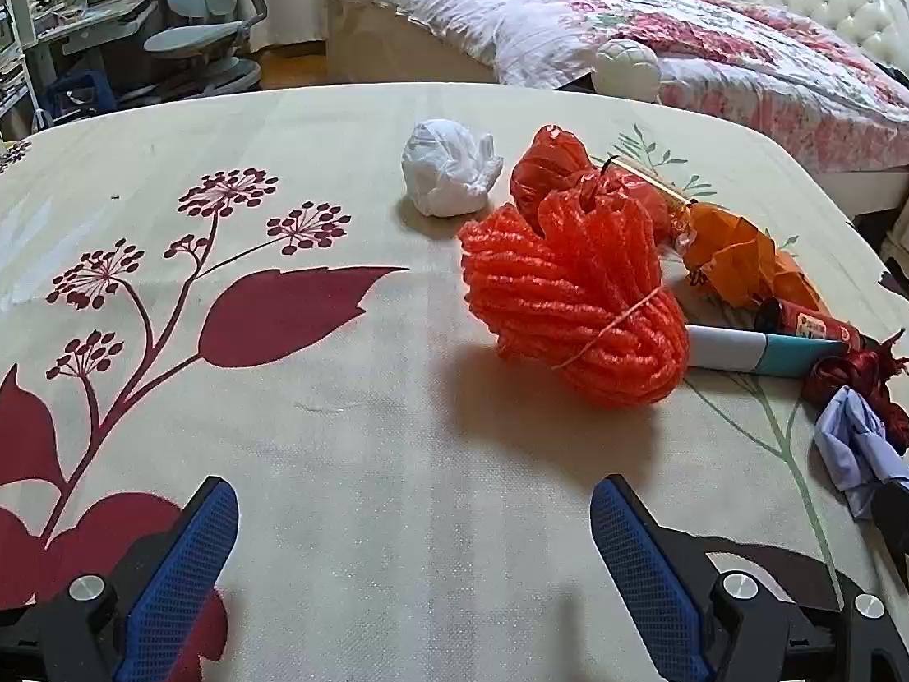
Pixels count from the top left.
The real width of the white wad is roughly 4.4 cm.
Of the flowered tablecloth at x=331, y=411 and the white wad, the one sitting further away is the white wad.
From the viewpoint of this photo, the desk chair is 186.3 cm away.
